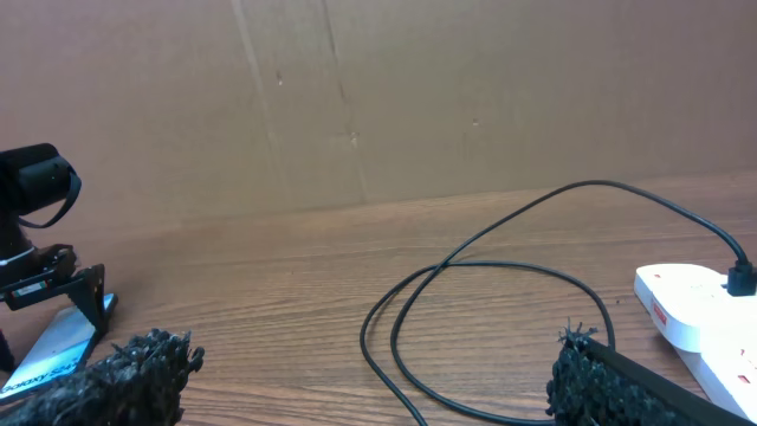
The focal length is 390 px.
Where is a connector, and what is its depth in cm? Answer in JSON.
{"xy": [742, 277], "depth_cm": 25.0}
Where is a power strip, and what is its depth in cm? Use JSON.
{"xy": [703, 318], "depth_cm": 25.6}
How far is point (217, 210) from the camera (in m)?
0.74
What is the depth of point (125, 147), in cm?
71.5
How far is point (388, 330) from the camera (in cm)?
37.9
